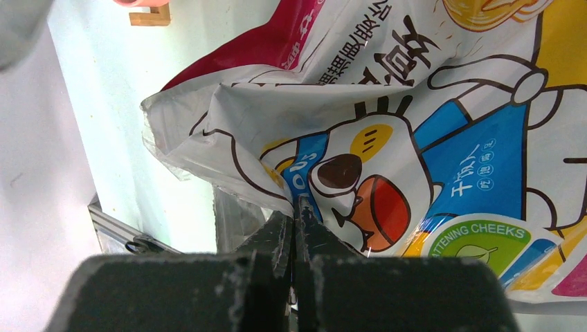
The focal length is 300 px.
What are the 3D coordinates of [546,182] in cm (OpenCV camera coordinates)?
(11.6, 0.7, 13.6)

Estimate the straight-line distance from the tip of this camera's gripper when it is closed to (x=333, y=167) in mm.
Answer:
27

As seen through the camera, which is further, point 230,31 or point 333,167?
point 230,31

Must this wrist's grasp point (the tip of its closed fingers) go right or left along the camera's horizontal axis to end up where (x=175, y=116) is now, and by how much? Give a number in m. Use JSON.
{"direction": "left", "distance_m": 0.069}

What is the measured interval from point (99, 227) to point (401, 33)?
872 millimetres

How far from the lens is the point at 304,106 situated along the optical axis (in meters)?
0.157

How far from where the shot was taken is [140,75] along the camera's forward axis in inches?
18.64

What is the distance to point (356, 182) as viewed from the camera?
152 mm

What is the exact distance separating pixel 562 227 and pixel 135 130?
580 mm

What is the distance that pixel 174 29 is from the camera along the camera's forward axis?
15.73 inches

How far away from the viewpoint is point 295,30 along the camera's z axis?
18.7cm

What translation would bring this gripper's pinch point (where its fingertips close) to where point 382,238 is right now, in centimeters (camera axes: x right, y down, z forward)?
(4.3, 1.8, -0.3)

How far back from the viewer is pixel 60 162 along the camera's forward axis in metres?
0.698

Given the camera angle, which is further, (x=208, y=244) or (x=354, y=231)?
(x=208, y=244)

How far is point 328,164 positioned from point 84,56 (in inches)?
23.50

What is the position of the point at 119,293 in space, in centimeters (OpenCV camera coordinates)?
(-1.9, 1.4, 3.2)

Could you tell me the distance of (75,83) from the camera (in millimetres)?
593

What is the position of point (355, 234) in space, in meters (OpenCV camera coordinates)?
(0.029, 0.033, 0.146)

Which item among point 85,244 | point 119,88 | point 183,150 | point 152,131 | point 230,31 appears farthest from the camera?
point 85,244

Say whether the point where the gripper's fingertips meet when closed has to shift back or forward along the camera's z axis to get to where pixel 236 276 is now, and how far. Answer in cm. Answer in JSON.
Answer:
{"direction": "back", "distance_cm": 11.6}

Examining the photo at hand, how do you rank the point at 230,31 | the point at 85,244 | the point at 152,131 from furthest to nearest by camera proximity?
the point at 85,244 > the point at 230,31 > the point at 152,131

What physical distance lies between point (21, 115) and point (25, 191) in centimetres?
16.9

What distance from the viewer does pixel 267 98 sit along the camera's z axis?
15.5 cm

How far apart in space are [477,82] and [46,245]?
0.924 m

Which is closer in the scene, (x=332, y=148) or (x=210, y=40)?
(x=332, y=148)

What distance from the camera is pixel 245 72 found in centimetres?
16.8

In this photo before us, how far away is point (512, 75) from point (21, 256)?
939 millimetres
